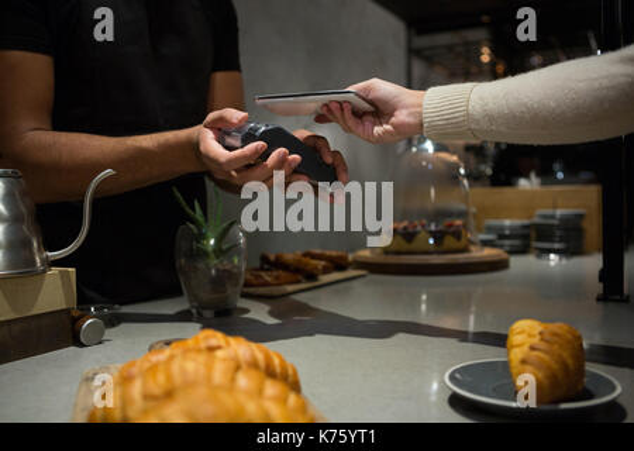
the pastry on board near (213,384) camera distance (m):
0.71
camera-to-smartphone distance (m):
1.19
more distant: the braided bread loaf near (193,375) or the surface at (282,73):
surface at (282,73)
estimated depth of the pastry on plate near (547,358) (m):
0.82
closer one (the glass dome cover, the surface at (169,207)):
surface at (169,207)
